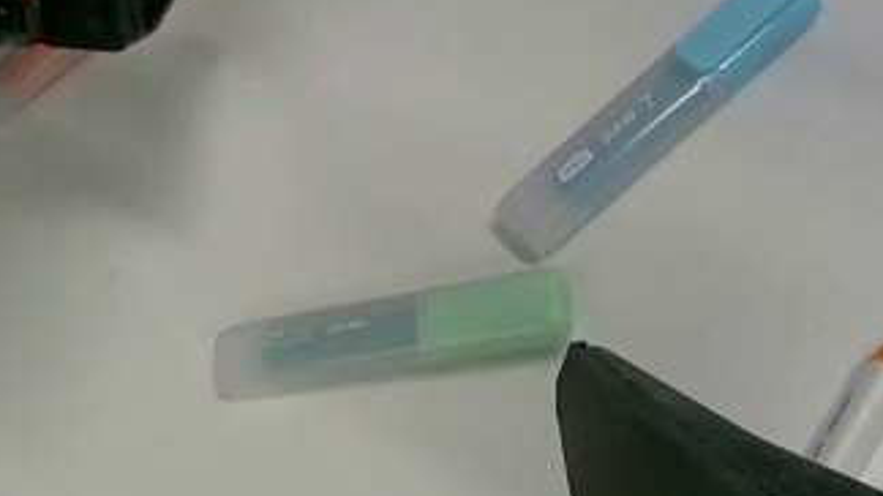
| range to the blue marker at [758, 23] | 321 millimetres |
| the blue marker at [758, 23] left/right of gripper | right |
| the green marker at [516, 312] L/R | right |
| fingertips to the green marker at [516, 312] along approach axis | 105 millimetres |
